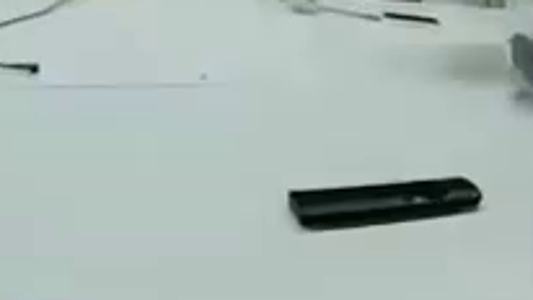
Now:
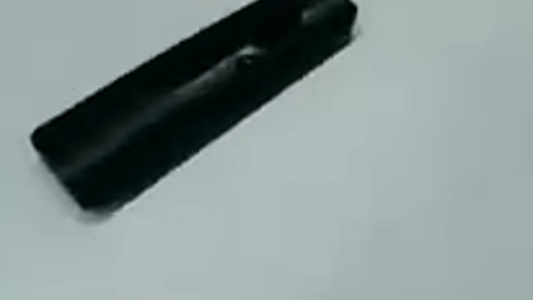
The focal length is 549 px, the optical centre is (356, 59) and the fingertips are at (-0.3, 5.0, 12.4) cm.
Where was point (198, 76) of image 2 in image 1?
[386, 199]
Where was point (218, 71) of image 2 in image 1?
[397, 201]
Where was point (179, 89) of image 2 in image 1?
[375, 201]
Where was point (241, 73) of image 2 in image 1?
[408, 206]
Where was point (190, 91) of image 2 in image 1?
[379, 204]
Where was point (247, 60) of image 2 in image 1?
[414, 202]
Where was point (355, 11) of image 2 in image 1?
[480, 199]
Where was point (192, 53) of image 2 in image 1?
[388, 189]
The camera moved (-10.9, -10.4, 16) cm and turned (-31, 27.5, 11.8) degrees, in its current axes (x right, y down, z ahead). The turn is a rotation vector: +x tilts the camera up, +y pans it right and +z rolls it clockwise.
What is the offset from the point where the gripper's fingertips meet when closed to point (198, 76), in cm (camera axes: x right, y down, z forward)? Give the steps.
Same point in image 1: (386, 199)
Lens distortion: small
With the camera's turn undone = (386, 199) rotated by (31, -27.5, -11.8) degrees = (99, -90)
Parallax in y = -90 - 76 = -166 px
Pixels from centre = -90 - 59 = -149 px
Depth = (focal length × move down - pixels from centre × move ahead) / parallax = (549 × (-10.4) - (-149) × 16) / (-166) = (-5709.6 - (-2384)) / (-166) = -3325.6 / (-166) = 20.0 cm
Right of the camera = (x - centre x) × depth / focal length = (198 - 356) × 20.0 / 549 = -5.8 cm
Down from the camera = (y - centre y) × depth / focal length = (76 - 59) × 20.0 / 549 = 0.6 cm
From the fingertips = (right, down, depth) - fingertips = (-5.8, 0.6, 20.0) - (-0.3, 5.0, 12.4) = (-5.5, -4.4, 7.6) cm
Between the fingers? no
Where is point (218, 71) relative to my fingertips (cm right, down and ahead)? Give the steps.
Same point in image 1: (397, 201)
Lens distortion: small
With the camera's turn undone = (397, 201) rotated by (31, -27.5, -11.8) degrees = (112, -91)
Parallax in y = -91 - 71 = -162 px
Pixels from centre = -91 - 59 = -150 px
Depth = (focal length × move down - pixels from centre × move ahead) / parallax = (549 × (-10.4) - (-150) × 16) / (-162) = (-5709.6 - (-2400)) / (-162) = -3309.6 / (-162) = 20.4 cm
Right of the camera = (x - centre x) × depth / focal length = (218 - 356) × 20.4 / 549 = -5.1 cm
Down from the camera = (y - centre y) × depth / focal length = (71 - 59) × 20.4 / 549 = 0.4 cm
From the fingertips = (right, down, depth) - fingertips = (-5.1, 0.4, 20.4) - (-0.3, 5.0, 12.4) = (-4.8, -4.6, 8.0) cm
Between the fingers? no
